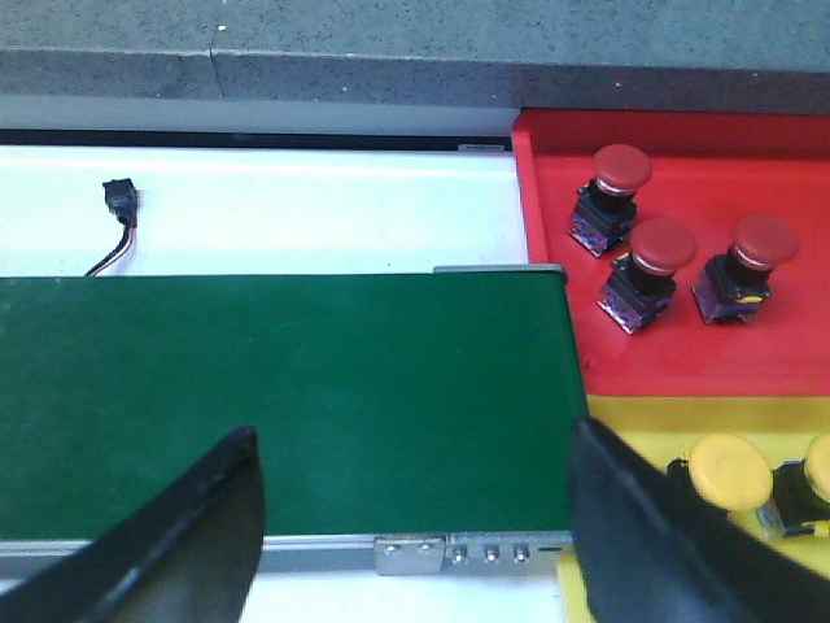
Which direction word would guide someone correctly about where the red-capped button at (620,165) is relative to the red button at (765,239), right or left?
Left.

In the camera's view, shifting the gripper which way, left or right, would widen the sideways gap to the red button at (765,239)?
Left.

Which vertical rule-of-thirds line is the red-capped button at (620,165) nearer to: right or left?
Right.

A gripper heading camera-right to come level with the yellow button at (730,473) halts here. Which error is this, stopped short or overshot?
Stopped short.

